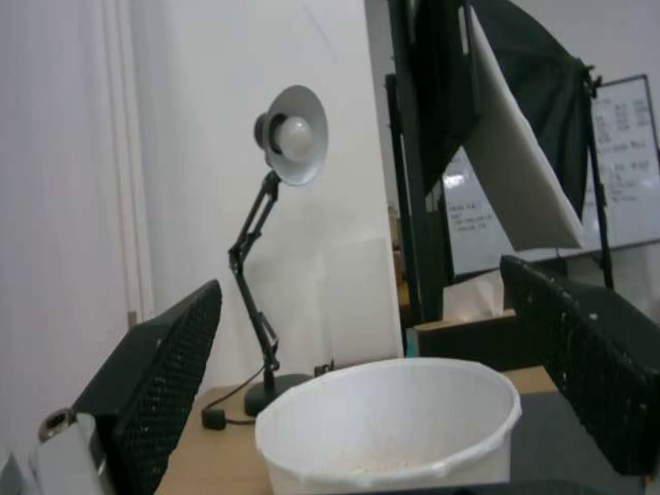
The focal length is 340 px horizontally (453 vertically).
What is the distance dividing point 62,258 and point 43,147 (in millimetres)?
250

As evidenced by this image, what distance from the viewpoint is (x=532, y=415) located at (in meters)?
0.453

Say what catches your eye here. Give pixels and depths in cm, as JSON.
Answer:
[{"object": "container", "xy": [389, 419], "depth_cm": 40.6}]

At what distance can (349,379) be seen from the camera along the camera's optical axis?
0.427m

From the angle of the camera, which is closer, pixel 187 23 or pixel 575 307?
pixel 575 307

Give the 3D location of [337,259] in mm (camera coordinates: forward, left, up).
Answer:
(849, -20, -23)

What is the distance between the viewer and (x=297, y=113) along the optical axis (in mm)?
654

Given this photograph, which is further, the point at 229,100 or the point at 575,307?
the point at 229,100

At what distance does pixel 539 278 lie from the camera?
0.325ft

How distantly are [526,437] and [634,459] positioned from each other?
404 mm

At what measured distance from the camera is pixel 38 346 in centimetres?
64.8

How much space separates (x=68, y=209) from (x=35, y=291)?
0.149 m

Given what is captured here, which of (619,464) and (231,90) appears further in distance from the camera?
(231,90)

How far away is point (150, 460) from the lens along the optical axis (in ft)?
0.234

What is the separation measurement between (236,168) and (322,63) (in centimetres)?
31.1

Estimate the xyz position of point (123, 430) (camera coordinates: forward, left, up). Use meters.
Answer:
(0.062, 0.038, -0.026)

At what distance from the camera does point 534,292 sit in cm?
10.1

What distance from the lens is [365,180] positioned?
87.1 centimetres
